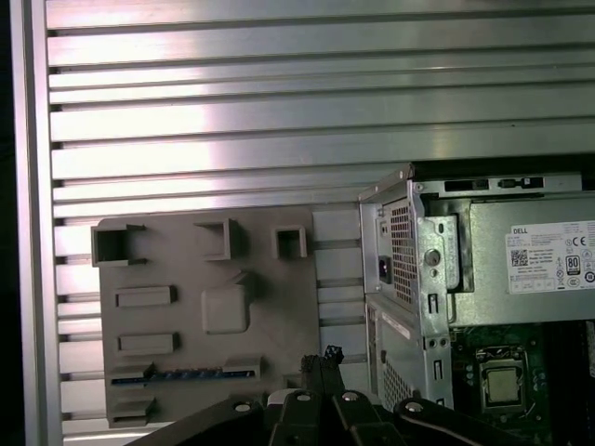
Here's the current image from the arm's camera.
- the grey moulded tray @ (x=270, y=307) camera depth: 37 centimetres
- depth of the spot at (x=188, y=286): 37 centimetres
- depth at the spot at (x=59, y=358): 38 centimetres
- depth to the spot at (x=129, y=283): 37 centimetres
- lens-to-spot at (x=365, y=20) distance: 39 centimetres
- closer to camera (the spot at (x=16, y=301) vs the spot at (x=141, y=21)): The spot at (x=141, y=21)
- camera-to-spot at (x=376, y=180) distance: 39 centimetres
- Euclidean the grey moulded tray @ (x=270, y=307)–the spot at (x=16, y=301): 124 centimetres
